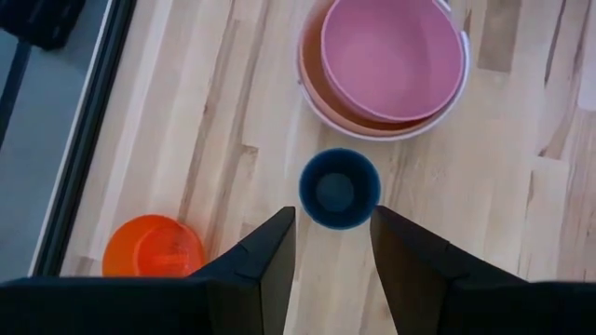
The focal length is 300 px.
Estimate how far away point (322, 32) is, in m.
0.29
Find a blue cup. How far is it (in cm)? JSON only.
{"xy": [339, 190], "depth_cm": 38.2}
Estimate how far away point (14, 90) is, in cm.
133.2
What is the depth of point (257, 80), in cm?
41.7
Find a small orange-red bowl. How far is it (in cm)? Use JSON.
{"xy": [152, 247], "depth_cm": 40.1}
